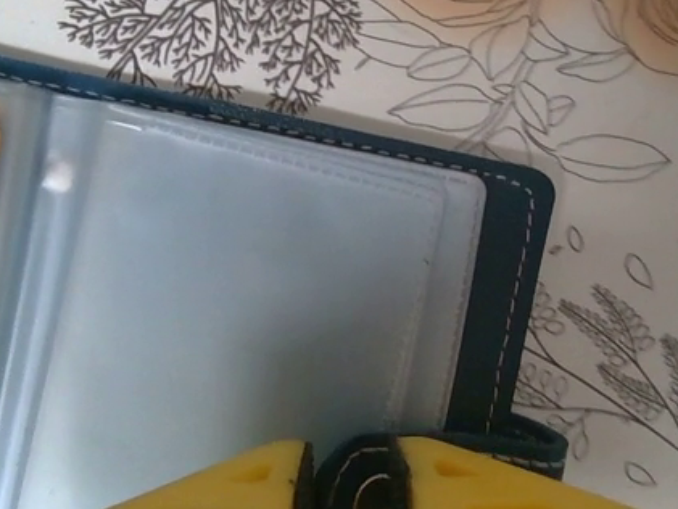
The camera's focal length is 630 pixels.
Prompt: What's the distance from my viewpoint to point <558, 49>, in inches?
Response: about 4.2 in

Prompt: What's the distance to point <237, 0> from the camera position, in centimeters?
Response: about 10.4 cm

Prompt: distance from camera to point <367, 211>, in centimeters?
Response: about 10.8 cm

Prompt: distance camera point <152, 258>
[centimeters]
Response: about 10.6 cm

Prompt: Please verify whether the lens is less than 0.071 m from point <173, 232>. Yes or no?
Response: no

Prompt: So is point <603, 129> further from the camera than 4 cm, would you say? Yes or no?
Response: yes

